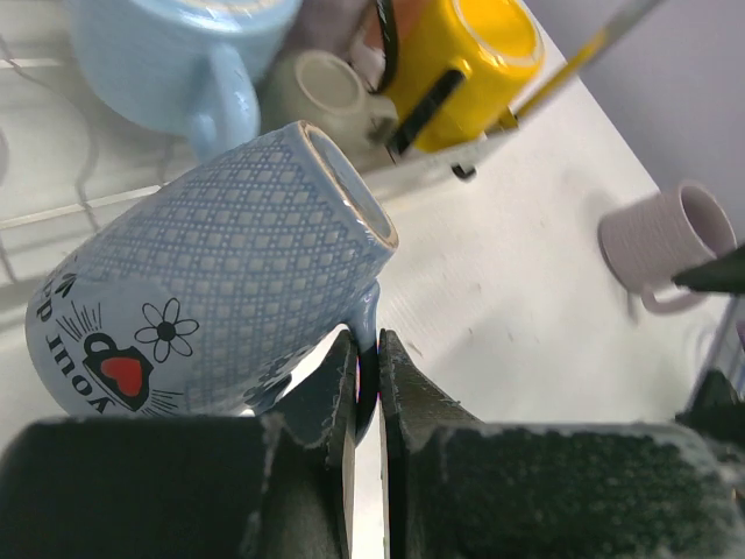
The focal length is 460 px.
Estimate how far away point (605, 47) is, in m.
0.30
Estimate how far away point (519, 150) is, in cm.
47.8
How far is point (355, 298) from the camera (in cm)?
12.3
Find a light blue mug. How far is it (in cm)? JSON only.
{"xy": [175, 64], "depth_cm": 19.5}
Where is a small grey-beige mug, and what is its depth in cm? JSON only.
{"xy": [673, 232], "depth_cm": 42.1}
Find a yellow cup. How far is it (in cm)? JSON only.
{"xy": [469, 55], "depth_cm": 26.7}
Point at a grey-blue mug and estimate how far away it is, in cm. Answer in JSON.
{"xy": [190, 309], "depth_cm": 11.2}
